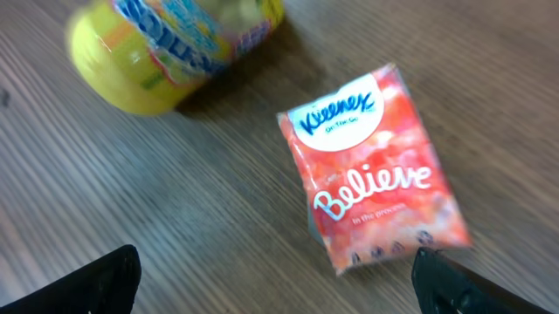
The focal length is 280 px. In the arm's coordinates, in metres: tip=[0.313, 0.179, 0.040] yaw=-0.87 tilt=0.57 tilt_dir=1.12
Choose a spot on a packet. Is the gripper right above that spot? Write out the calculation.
Packet: pixel (385, 209)
Spot straight below the gripper: (302, 233)
Error right in the image ≈ 0.037 m
Error up in the image ≈ 0.016 m
Image right, in the arm's axes = (cos(yaw), sin(yaw)) = (cos(-0.87), sin(-0.87)) = (0.645, -0.764)
Image up, in the arm's axes = (-sin(yaw), cos(yaw)) = (0.764, 0.645)
Move = error right * image right + error up * image up = 0.037 * (0.645, -0.764) + 0.016 * (0.764, 0.645) = (0.036, -0.018) m
Goal = tip + move = (0.313, 0.179) + (0.036, -0.018) = (0.349, 0.161) m
Distance to move = sqrt(0.036^2 + (-0.018)^2) = 0.040 m
Lined up (within 0.02 m)? 0.040 >= 0.02, so no
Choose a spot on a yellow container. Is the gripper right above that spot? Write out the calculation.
Yellow container: pixel (150, 46)
Spot straight below the gripper: (302, 233)
Error right in the image ≈ -0.055 m
Error up in the image ≈ 0.082 m
Image right, in the arm's axes = (cos(yaw), sin(yaw)) = (cos(-0.87), sin(-0.87)) = (0.645, -0.764)
Image up, in the arm's axes = (-sin(yaw), cos(yaw)) = (0.764, 0.645)
Move = error right * image right + error up * image up = -0.055 * (0.645, -0.764) + 0.082 * (0.764, 0.645) = (0.027, 0.095) m
Goal = tip + move = (0.313, 0.179) + (0.027, 0.095) = (0.340, 0.274) m
Distance to move = sqrt(0.027^2 + 0.095^2) = 0.099 m
Lined up (within 0.02 m)? 0.099 >= 0.02, so no
